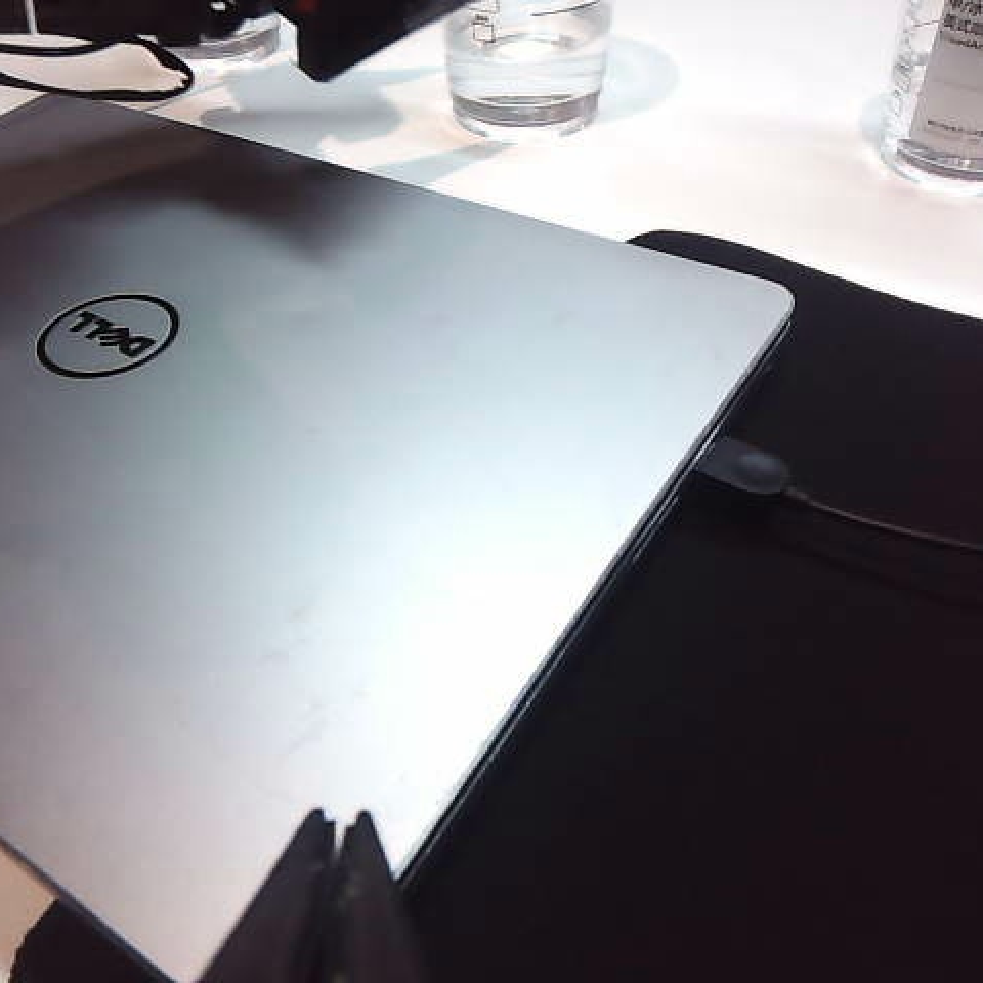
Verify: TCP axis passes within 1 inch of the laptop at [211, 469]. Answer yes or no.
No

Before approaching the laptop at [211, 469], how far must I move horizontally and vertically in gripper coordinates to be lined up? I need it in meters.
Left: 0.047 meters and down: 0.032 meters

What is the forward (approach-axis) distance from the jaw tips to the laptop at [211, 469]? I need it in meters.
0.132 meters

